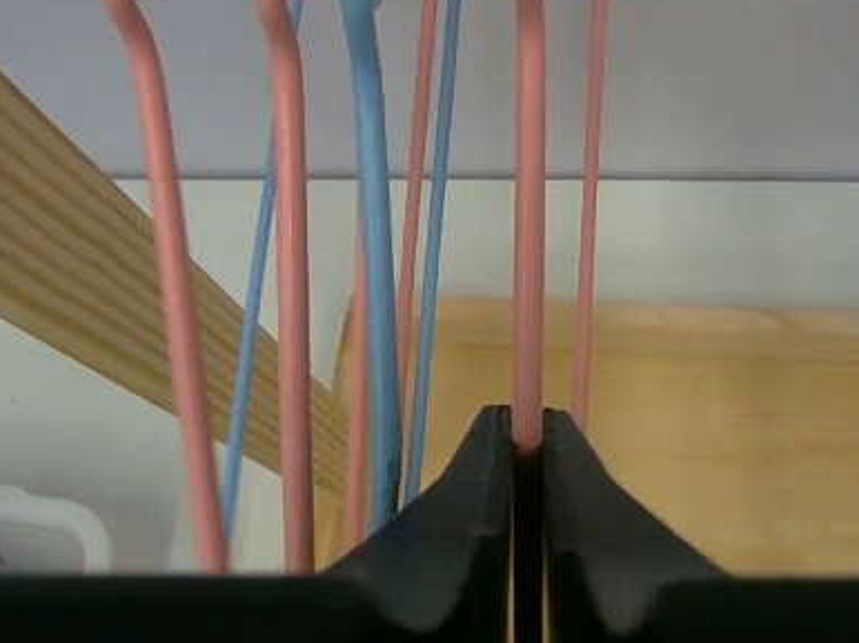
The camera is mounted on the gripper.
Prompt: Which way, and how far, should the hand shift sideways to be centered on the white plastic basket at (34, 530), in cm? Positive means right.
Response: -27.4

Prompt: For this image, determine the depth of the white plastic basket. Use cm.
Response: 47.5

